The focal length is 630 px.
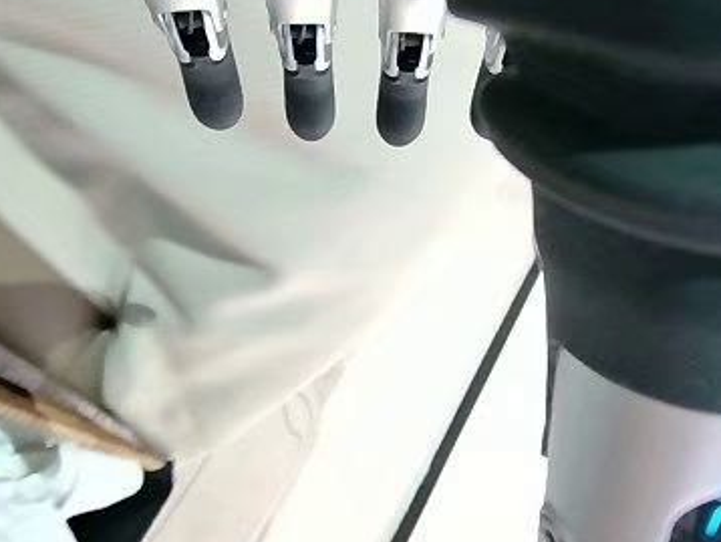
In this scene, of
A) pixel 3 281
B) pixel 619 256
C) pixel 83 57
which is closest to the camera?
pixel 619 256

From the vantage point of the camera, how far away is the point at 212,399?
493 millimetres

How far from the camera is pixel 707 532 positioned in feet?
0.349

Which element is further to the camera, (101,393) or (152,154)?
(101,393)

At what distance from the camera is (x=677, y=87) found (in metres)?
0.057

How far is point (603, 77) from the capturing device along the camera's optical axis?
0.204 ft

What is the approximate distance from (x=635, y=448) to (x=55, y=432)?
408mm

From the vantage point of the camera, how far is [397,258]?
1.329 ft

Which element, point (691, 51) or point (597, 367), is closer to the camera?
point (691, 51)

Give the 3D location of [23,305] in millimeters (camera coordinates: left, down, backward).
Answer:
(203, 20, -374)

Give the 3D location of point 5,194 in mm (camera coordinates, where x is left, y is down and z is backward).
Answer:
(185, -40, -322)

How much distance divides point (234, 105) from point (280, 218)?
0.601 feet

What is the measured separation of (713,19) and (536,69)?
0.80 inches

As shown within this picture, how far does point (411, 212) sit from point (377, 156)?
0.064m

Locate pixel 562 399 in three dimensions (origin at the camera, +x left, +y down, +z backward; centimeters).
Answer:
(-3.4, 2.2, -10.7)

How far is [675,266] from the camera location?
0.072m

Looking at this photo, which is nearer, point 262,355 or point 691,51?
point 691,51

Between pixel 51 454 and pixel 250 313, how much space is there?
0.618 ft

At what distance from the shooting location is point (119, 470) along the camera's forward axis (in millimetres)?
475

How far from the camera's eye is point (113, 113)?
0.911 feet

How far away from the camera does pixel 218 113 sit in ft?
0.478

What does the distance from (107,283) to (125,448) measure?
14.9 cm

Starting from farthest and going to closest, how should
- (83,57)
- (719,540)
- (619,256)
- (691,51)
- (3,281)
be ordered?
(3,281) > (83,57) > (719,540) > (619,256) > (691,51)
